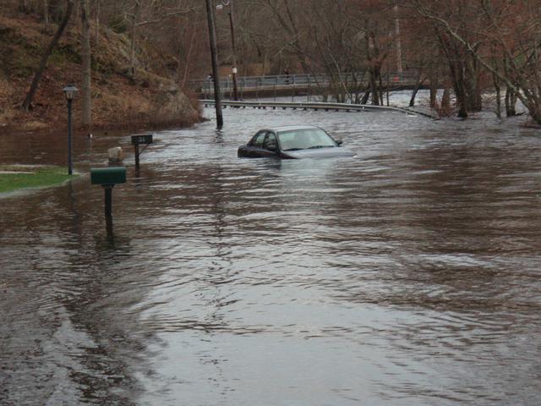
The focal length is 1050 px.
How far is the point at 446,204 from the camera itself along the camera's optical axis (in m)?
19.2

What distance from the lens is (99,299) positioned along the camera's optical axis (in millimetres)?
11500

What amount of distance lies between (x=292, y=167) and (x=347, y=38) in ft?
173

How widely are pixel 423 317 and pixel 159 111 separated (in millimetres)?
53151

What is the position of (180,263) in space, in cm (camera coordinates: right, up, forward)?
(-118, -79, 1372)

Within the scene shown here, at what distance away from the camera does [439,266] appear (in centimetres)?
1279

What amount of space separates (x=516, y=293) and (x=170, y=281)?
4.07 metres

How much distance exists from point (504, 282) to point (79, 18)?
206 feet

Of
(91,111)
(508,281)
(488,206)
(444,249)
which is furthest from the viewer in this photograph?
(91,111)

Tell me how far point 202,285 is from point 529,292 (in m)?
3.70

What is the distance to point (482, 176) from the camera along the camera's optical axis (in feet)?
81.8

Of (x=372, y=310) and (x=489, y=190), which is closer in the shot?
(x=372, y=310)

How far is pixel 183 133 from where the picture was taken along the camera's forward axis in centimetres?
5303

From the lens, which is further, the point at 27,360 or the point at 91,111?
the point at 91,111

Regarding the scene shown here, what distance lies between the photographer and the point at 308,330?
980cm

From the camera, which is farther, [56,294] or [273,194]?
[273,194]

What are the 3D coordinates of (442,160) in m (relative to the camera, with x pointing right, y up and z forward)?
(4.97, 1.23, 30.28)

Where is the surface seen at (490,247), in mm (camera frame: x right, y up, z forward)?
(2954, -595, 14055)

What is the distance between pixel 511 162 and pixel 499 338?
65.6ft

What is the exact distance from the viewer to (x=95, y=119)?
5962 centimetres

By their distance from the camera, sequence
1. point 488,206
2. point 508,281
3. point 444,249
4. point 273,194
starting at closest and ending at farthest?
point 508,281 < point 444,249 < point 488,206 < point 273,194

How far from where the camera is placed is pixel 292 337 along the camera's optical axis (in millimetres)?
9578

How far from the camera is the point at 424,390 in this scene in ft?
25.5
